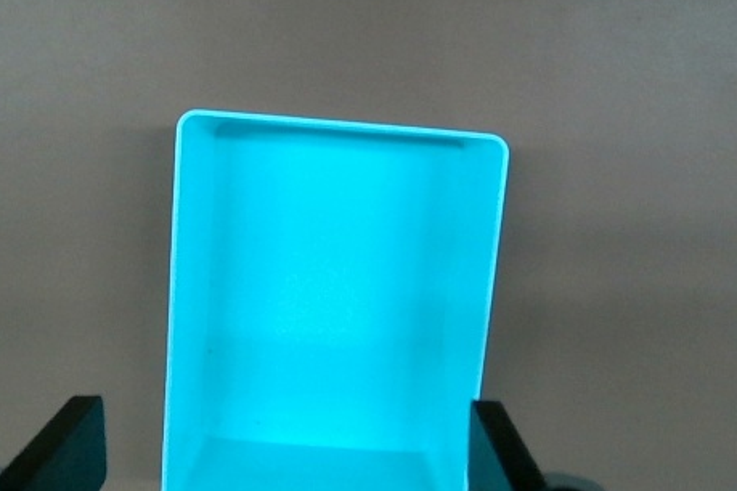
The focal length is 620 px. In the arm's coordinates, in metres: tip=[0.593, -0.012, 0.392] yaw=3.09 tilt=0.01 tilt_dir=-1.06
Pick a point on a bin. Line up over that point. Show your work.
Bin: at (333, 320)
Going straight down, the gripper lands at: (318, 214)
Error right in the image ≈ 0.011 m
Error up in the image ≈ -0.092 m
Image right, in the arm's axes = (cos(yaw), sin(yaw)) = (cos(3.09), sin(3.09)) = (-0.999, 0.052)
Image up, in the arm's axes = (-sin(yaw), cos(yaw)) = (-0.052, -0.999)
Move = error right * image right + error up * image up = 0.011 * (-0.999, 0.052) + (-0.092) * (-0.052, -0.999) = (-0.006, 0.092) m
New position = tip + move = (0.593, -0.012) + (-0.006, 0.092) = (0.587, 0.080) m
Distance to move = sqrt((-0.006)^2 + 0.092^2) = 0.092 m
Lined up before moving (within 0.02 m)? 0.092 >= 0.02, so no
